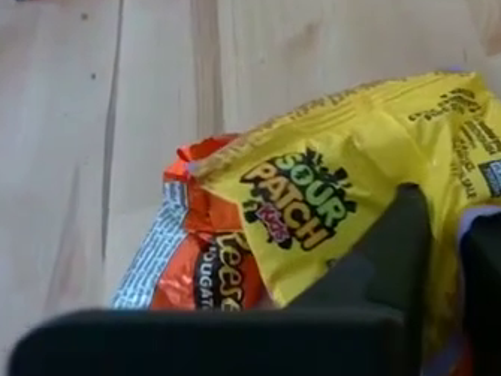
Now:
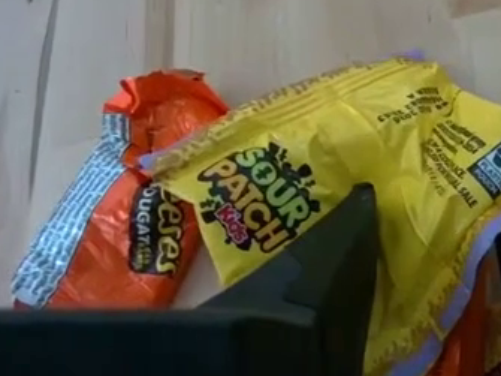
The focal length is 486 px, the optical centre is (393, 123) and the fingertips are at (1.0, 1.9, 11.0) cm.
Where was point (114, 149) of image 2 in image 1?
[175, 215]
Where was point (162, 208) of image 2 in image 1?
[222, 272]
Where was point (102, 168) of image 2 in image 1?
[165, 234]
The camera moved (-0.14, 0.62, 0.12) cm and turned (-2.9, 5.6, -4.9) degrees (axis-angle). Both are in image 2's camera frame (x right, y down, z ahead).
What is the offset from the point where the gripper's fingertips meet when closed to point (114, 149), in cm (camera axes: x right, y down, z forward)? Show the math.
Same point in image 1: (175, 215)
Lens distortion: small
With the camera's turn undone = (175, 215) rotated by (2.9, -5.6, 4.9) degrees = (111, 172)
Parallax in y = 172 - 149 = 23 px
Pixels from centre = 172 - 123 = 49 px
Depth = (focal length × move down - pixels from centre × move ahead) / parallax = (486 × 0.62 - 49 × 0.12) / 23 = (301.32 - 5.88) / 23 = 295.44 / 23 = 12.8 cm
Right of the camera = (x - centre x) × depth / focal length = (114 - 393) × 12.8 / 486 = -7.3 cm
Down from the camera = (y - centre y) × depth / focal length = (149 - 123) × 12.8 / 486 = 0.7 cm
From the fingertips = (right, down, depth) - fingertips = (-7.3, 0.7, 12.8) - (1.0, 1.9, 11.0) = (-8.3, -1.2, 1.8) cm
Between the fingers? no
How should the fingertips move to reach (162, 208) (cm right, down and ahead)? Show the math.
Same point in image 1: (222, 272)
Lens distortion: small
With the camera's turn undone = (222, 272) rotated by (2.9, -5.6, 4.9) degrees = (158, 234)
Parallax in y = 234 - 208 = 26 px
Pixels from centre = 234 - 123 = 111 px
Depth = (focal length × move down - pixels from centre × move ahead) / parallax = (486 × 0.62 - 111 × 0.12) / 26 = (301.32 - 13.32) / 26 = 288 / 26 = 11.1 cm
Right of the camera = (x - centre x) × depth / focal length = (162 - 393) × 11.1 / 486 = -5.3 cm
Down from the camera = (y - centre y) × depth / focal length = (208 - 123) × 11.1 / 486 = 1.9 cm
From the fingertips = (right, down, depth) - fingertips = (-5.3, 1.9, 11.1) - (1.0, 1.9, 11.0) = (-6.3, 0.0, 0.1) cm
Between the fingers? no
